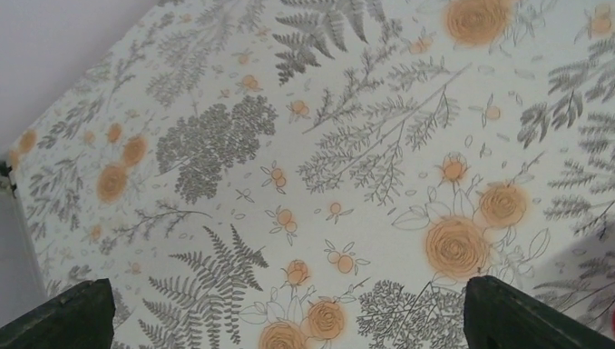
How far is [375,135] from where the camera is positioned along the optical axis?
1.016 feet

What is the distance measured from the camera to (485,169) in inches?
10.97

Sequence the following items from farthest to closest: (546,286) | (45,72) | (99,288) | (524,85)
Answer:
1. (45,72)
2. (524,85)
3. (546,286)
4. (99,288)

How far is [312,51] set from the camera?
34.4cm

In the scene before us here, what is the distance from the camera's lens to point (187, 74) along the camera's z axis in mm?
387

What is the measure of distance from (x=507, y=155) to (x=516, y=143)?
0.011 meters

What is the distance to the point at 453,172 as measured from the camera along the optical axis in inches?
11.23

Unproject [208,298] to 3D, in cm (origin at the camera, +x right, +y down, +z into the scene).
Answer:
(-8.4, 10.3, 32.8)

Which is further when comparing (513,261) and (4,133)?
(4,133)

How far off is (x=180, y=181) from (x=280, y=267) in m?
0.128

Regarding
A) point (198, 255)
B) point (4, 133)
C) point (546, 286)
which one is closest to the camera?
point (546, 286)

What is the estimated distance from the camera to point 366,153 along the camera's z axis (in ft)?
1.013

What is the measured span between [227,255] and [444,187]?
18.1 cm

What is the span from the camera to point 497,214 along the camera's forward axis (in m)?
0.271

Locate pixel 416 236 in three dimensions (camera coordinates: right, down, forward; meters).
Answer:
(0.076, 0.043, 0.284)

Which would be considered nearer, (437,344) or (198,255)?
(437,344)

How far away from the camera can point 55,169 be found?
0.423m

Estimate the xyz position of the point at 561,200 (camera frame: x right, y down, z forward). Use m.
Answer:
(0.161, 0.016, 0.261)

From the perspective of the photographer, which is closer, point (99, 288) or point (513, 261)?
point (99, 288)

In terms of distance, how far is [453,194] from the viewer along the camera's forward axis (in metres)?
0.283

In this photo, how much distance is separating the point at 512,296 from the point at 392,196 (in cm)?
21.7

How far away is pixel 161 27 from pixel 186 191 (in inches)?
7.54

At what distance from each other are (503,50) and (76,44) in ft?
1.407
